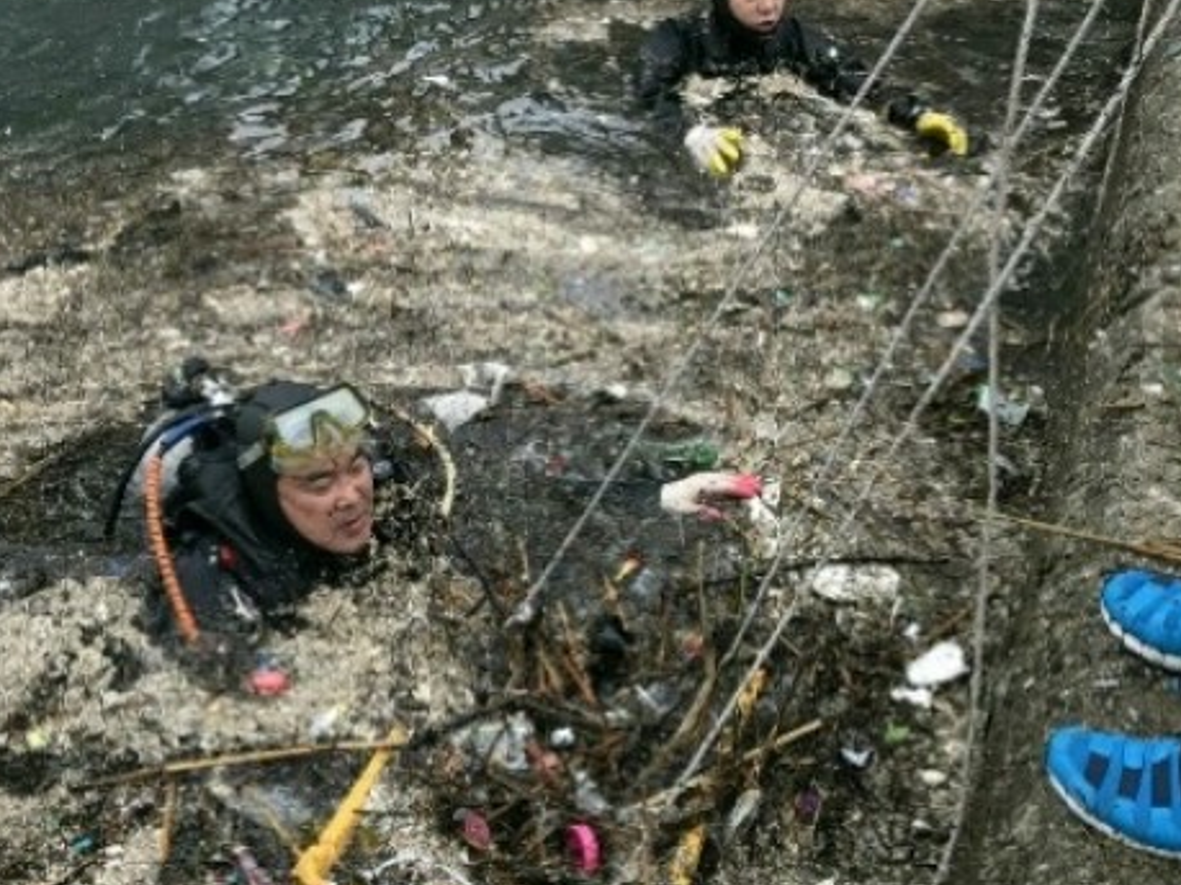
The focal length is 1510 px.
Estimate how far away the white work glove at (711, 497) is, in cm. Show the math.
Opposite edges: (658, 494), (762, 494)
Physical size ≈ 33.0 cm
Apparent size = 762 - 658 = 104 px
Depth = focal length · physical size / apparent size = 1510 · 33.0 / 104 = 479.1 cm
